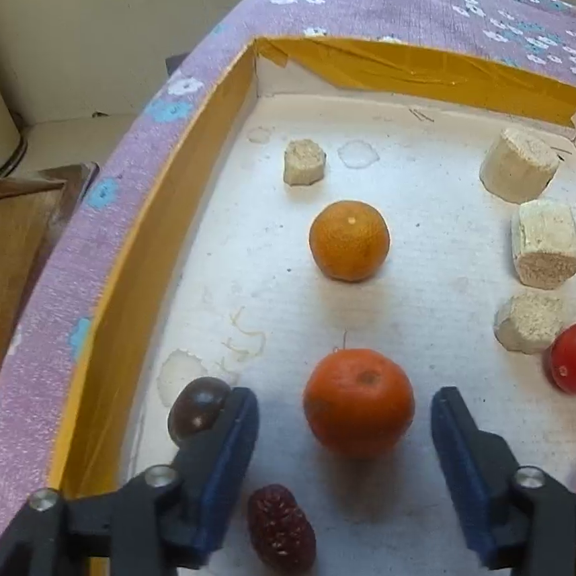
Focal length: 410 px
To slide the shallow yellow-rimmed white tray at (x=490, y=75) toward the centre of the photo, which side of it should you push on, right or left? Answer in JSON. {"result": "right"}
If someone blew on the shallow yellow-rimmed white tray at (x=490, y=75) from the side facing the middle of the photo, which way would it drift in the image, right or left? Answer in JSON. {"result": "right"}
